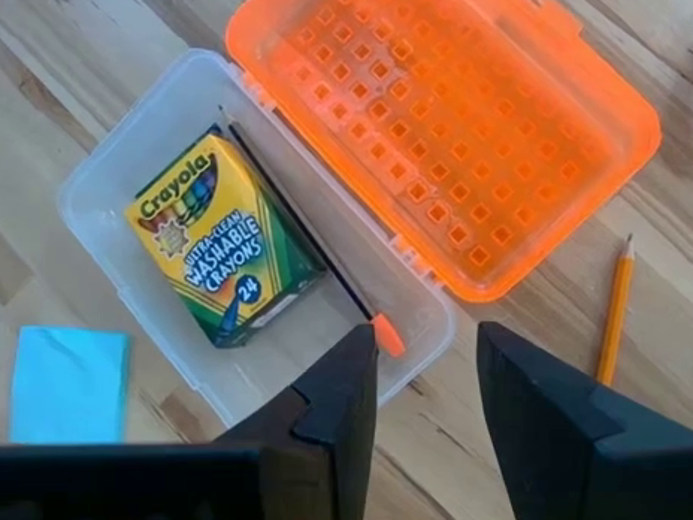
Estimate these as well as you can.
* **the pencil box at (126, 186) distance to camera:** 30.3 cm.
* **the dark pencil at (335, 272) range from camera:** 27.8 cm.
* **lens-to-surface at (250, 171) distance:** 28.1 cm.
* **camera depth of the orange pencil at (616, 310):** 24.7 cm.
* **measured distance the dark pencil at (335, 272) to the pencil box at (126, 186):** 13.9 cm.
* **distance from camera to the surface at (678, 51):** 25.0 cm.
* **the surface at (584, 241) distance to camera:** 25.4 cm.
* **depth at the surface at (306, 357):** 28.1 cm.
